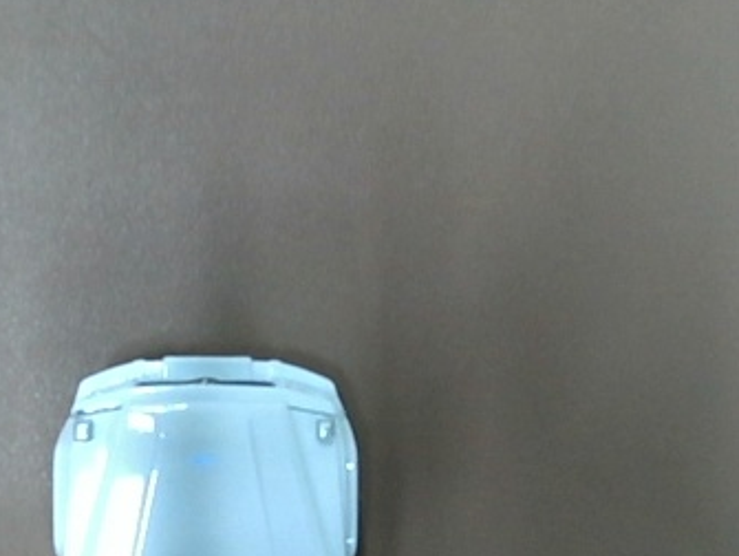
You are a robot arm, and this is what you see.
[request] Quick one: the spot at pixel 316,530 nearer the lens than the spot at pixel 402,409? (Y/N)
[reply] Y
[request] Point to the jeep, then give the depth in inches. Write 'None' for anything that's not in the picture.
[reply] 206,515, 5.0 in
